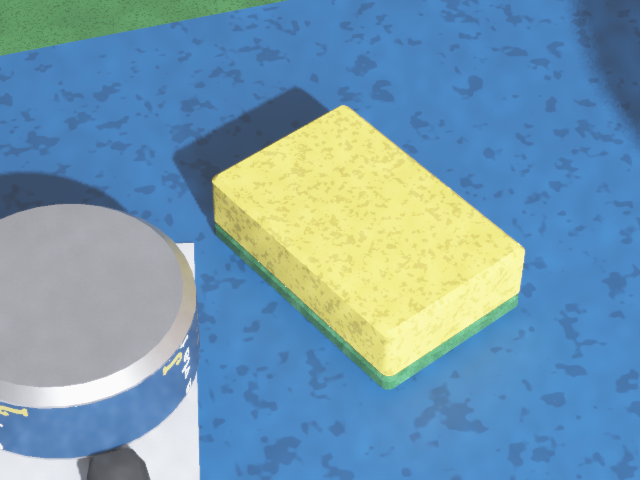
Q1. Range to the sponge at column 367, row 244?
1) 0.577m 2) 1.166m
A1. 1)

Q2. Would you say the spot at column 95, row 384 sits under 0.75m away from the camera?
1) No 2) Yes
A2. 2)

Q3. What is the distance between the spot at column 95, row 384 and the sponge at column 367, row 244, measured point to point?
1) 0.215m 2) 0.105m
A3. 2)

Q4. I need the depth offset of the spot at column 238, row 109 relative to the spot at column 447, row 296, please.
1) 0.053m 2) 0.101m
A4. 2)

